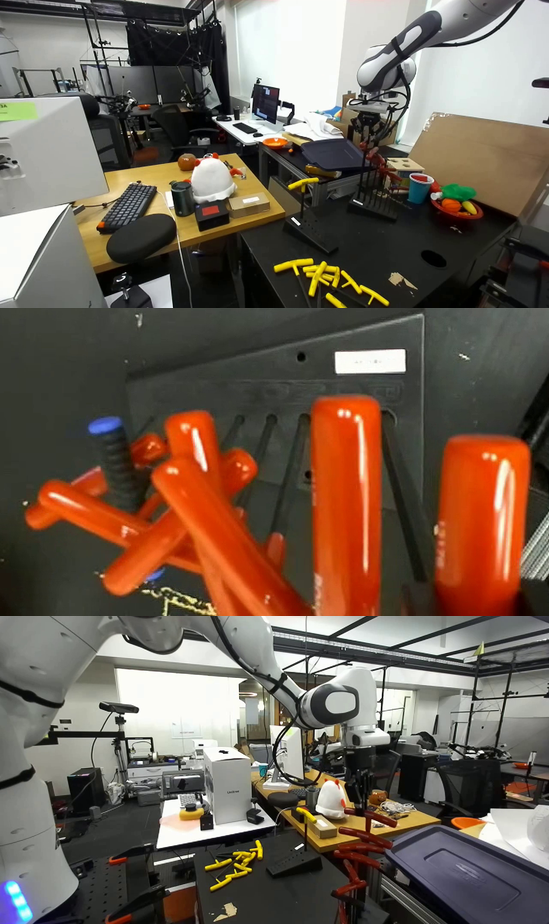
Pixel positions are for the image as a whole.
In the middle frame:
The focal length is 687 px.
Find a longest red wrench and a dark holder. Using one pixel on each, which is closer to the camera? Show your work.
Longest red wrench: at (482, 522), depth ≈ 15.5 cm
Dark holder: at (276, 373), depth ≈ 43.7 cm
Compare the depths: 15.5 < 43.7
Answer: longest red wrench
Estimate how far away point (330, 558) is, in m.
0.183
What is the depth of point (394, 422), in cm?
44.7
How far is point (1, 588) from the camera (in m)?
0.523
